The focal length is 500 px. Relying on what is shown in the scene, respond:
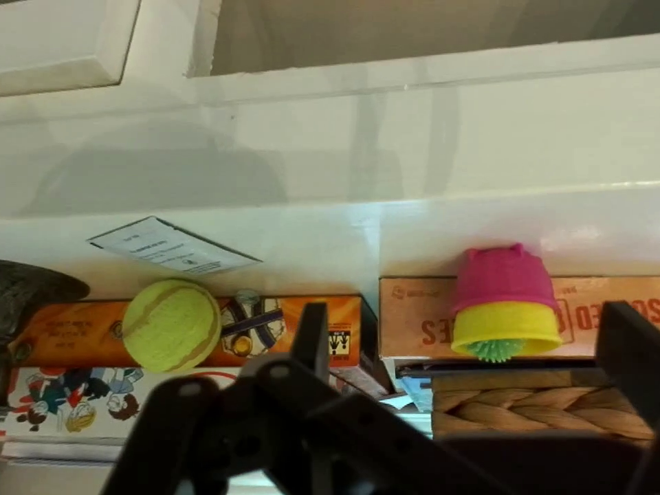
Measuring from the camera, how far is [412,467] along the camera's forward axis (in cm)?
7.8

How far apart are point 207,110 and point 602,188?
205 mm

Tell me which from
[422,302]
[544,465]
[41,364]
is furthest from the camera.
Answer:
[41,364]

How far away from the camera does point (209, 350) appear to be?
351 millimetres

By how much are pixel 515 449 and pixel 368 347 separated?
293 millimetres

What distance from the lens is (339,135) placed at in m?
0.256

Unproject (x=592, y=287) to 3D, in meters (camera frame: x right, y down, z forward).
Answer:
(0.168, 0.026, 0.311)

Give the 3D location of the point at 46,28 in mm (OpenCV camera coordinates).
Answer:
(-183, -142, 345)

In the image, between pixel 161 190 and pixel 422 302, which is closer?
pixel 161 190

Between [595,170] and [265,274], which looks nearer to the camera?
[595,170]

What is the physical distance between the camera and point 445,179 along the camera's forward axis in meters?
0.233

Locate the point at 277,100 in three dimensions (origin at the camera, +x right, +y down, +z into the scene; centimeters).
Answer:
(-2.8, -7.9, 27.5)

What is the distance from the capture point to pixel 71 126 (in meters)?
0.306

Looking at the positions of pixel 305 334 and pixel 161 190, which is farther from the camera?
pixel 161 190

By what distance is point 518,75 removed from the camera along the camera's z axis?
25.5 cm

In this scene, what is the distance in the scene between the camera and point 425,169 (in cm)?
23.8

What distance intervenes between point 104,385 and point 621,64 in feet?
1.297

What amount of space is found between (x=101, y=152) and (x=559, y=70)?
0.821 feet

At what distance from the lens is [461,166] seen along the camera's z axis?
23.4 cm

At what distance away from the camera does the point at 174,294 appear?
0.339 meters

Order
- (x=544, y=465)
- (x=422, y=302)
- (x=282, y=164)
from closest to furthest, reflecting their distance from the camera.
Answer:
(x=544, y=465) < (x=282, y=164) < (x=422, y=302)

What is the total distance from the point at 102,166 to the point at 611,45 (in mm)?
282

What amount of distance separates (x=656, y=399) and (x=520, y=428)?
0.600 ft
